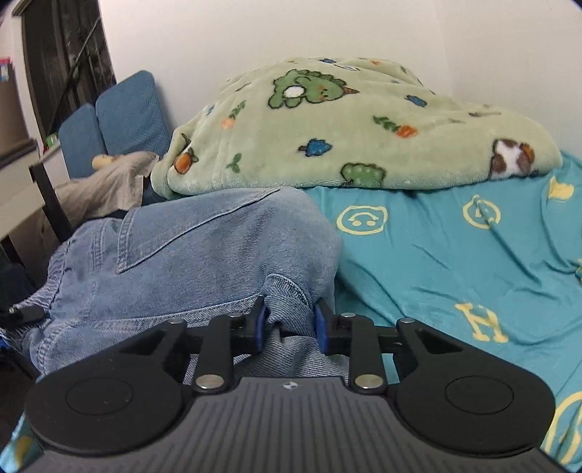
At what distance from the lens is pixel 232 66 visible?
35.34 inches

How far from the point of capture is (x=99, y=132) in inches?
36.98

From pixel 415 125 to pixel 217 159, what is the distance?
0.381 m

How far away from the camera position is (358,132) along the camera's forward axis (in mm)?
432

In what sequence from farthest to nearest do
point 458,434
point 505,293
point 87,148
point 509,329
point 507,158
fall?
point 87,148 > point 507,158 > point 505,293 > point 509,329 > point 458,434

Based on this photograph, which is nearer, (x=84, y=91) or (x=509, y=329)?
(x=509, y=329)

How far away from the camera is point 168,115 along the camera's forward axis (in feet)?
3.308

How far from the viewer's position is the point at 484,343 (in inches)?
6.11

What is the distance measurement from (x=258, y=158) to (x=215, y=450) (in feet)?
1.556

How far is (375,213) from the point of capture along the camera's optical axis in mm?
338

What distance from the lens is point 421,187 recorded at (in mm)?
373

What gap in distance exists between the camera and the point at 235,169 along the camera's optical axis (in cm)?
48.4

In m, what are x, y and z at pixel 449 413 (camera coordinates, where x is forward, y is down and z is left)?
(0.041, 0.037, -0.033)

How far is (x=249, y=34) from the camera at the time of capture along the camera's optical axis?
82.7cm

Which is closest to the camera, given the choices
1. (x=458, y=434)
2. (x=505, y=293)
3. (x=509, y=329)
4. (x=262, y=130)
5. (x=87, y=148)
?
(x=458, y=434)

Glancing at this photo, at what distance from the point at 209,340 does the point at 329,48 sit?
1085 mm

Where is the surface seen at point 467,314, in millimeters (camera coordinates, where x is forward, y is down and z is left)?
(182, 63, -144)

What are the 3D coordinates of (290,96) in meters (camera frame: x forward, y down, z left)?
(0.511, -0.291, 0.002)

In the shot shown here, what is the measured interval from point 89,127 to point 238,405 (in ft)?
4.485

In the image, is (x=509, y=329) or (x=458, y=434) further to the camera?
(x=509, y=329)

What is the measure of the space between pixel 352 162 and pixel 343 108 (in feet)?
0.453

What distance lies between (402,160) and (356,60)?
2.006 feet

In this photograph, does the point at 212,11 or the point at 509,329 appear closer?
the point at 509,329
